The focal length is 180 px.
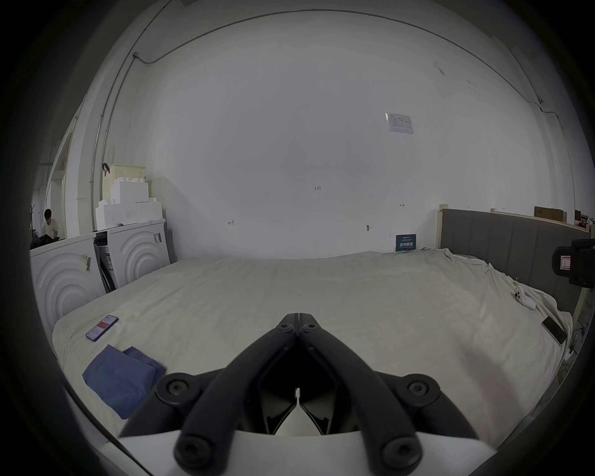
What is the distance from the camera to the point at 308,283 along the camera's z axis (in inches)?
29.08

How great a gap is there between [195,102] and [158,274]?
1442mm

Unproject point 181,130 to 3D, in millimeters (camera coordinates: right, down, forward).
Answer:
(-1023, -949, 1122)

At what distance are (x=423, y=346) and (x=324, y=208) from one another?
3.202 feet

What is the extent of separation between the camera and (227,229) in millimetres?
1238

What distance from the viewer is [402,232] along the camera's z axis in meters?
1.128

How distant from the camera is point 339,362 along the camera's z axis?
0.060 metres

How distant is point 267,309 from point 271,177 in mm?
886

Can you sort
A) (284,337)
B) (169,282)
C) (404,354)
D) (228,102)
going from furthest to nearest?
(228,102) > (169,282) > (404,354) > (284,337)

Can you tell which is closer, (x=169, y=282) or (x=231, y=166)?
(x=169, y=282)

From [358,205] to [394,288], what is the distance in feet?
2.192

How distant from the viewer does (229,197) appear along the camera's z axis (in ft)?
3.922

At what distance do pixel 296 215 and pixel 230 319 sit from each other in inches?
32.62

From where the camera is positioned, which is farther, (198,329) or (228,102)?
(228,102)

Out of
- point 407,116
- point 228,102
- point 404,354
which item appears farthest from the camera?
point 228,102

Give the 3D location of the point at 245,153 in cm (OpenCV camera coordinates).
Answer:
(-37.9, -61.2, 112.8)

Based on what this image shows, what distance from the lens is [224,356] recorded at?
33.5cm

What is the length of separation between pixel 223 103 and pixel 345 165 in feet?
3.615

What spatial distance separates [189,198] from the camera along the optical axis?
1225mm

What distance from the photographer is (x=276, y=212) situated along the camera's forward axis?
3.884 ft

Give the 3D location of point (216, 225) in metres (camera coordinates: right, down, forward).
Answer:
(-0.624, -0.098, 1.241)

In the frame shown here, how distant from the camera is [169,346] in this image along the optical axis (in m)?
0.328

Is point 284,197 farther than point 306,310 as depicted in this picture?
Yes
